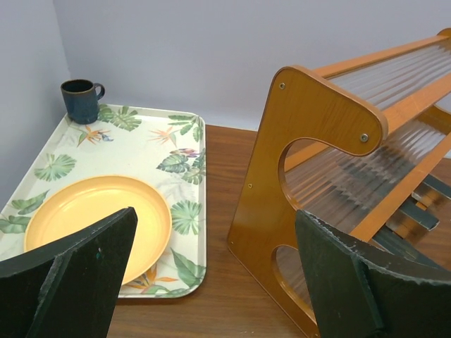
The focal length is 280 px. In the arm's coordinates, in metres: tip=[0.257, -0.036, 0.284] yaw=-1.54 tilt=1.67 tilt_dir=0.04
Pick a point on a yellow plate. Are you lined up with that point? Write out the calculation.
Yellow plate: pixel (85, 202)
Spot straight below the gripper: below the picture
Gap right in the picture ≈ -0.191 m
Gap up in the picture ≈ 0.205 m
Picture right, in the arm's axes = (cos(yaw), sin(yaw)) = (cos(-1.54), sin(-1.54)) = (0.031, -1.000)
Picture up, in the arm's axes = (-sin(yaw), cos(yaw)) = (1.000, 0.031)
Move = gap right · picture right + gap up · picture up = -0.191 · (0.031, -1.000) + 0.205 · (1.000, 0.031) = (0.199, 0.197) m
New position = tip + move = (0.257, -0.036) + (0.199, 0.197) = (0.456, 0.161) m
Length of the move = √(0.199² + 0.197²) = 0.280 m
Lined up (within 0.02 m)? 0.280 ≥ 0.02, so no
